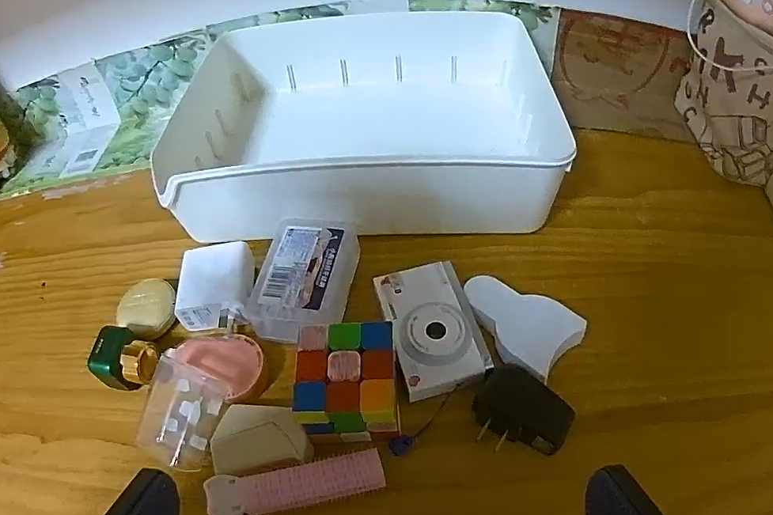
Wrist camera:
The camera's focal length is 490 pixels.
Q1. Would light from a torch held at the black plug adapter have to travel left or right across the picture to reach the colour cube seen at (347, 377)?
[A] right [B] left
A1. [B] left

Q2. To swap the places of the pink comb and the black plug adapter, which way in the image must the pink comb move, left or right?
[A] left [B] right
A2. [B] right

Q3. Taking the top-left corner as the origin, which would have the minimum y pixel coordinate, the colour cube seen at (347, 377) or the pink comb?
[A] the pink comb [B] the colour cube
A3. [B] the colour cube

